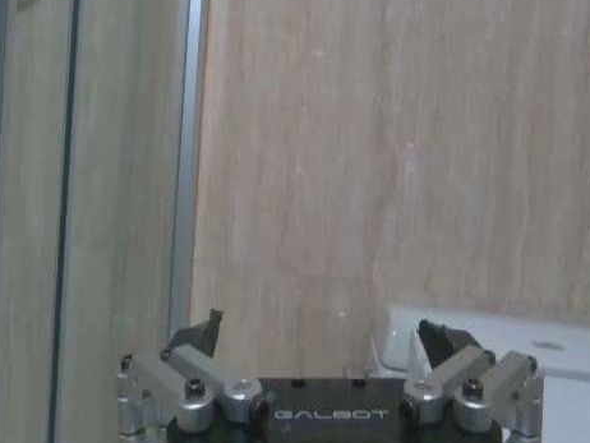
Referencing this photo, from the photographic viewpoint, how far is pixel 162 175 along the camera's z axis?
74.5 centimetres

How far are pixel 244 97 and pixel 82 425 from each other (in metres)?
0.509

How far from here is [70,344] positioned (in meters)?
0.469

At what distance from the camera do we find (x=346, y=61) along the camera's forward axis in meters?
0.820

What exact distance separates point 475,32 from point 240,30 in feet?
1.546

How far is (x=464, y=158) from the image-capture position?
0.813m

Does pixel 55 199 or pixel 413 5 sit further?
pixel 413 5

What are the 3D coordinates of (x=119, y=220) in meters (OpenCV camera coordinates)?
(-0.250, -0.002, 0.591)

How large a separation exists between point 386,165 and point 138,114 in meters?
0.461

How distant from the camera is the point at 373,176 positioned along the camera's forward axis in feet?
2.690

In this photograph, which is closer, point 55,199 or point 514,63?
point 55,199

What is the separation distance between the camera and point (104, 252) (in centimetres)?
54.7

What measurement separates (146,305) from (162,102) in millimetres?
266

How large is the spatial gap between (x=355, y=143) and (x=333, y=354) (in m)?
0.313

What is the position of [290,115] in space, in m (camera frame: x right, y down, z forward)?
(-0.011, -0.159, 0.825)

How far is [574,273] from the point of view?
0.802 m

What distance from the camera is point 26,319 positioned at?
389 millimetres

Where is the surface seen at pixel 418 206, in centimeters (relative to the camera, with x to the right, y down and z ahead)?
(24.3, -2.3, 81.9)

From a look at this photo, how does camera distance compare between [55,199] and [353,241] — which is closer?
[55,199]

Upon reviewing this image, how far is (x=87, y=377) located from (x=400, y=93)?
2.120ft

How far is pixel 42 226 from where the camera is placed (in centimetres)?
39.9
